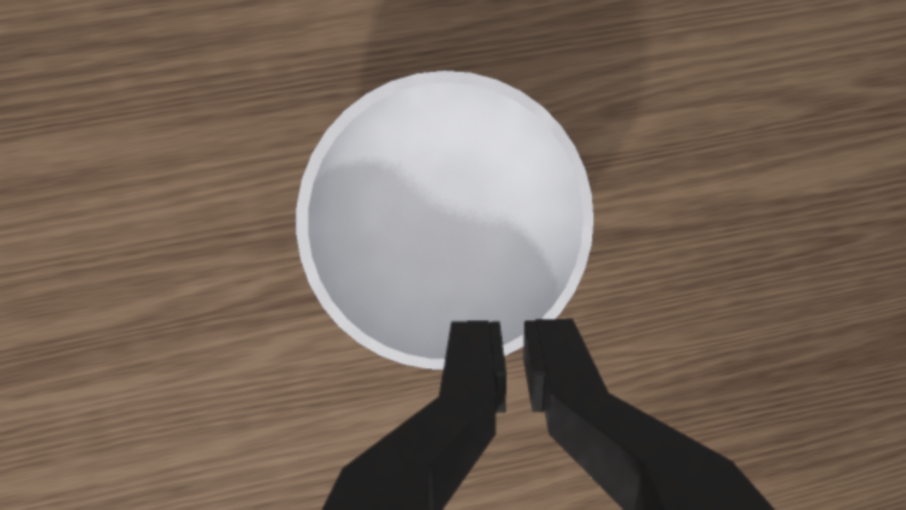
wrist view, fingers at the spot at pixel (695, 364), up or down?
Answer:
Down.
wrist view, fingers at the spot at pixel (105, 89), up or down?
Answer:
Up.
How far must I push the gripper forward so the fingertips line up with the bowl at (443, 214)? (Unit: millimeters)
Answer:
71 millimetres.
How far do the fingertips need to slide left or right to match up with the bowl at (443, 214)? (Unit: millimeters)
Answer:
15 millimetres left.
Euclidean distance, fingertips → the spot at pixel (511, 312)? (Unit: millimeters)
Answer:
59 millimetres.
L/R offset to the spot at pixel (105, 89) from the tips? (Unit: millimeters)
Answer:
117 millimetres left.
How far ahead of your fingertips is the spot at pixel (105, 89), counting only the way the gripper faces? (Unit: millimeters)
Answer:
76 millimetres.
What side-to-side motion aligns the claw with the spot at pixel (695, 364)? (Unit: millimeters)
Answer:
76 millimetres right.
